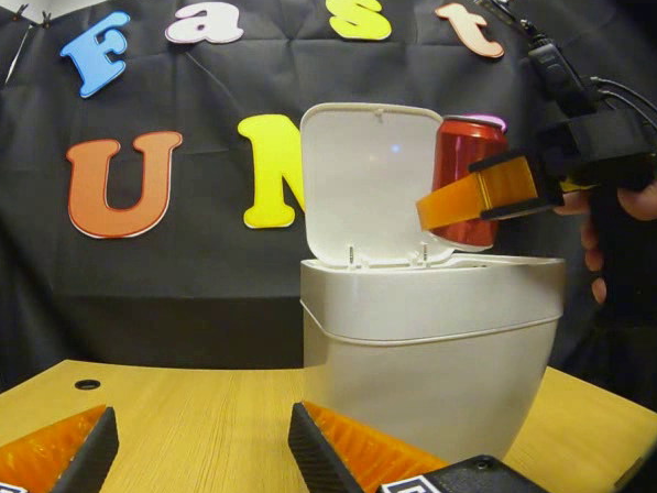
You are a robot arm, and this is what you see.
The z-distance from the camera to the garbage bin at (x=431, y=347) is 18.5cm.
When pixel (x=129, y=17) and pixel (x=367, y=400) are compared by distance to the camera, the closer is pixel (x=367, y=400).
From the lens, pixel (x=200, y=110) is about 73.0cm away.
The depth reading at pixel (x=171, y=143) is 70.8cm.
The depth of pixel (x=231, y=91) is 74.6cm.
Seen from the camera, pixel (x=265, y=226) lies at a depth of 73.5cm.
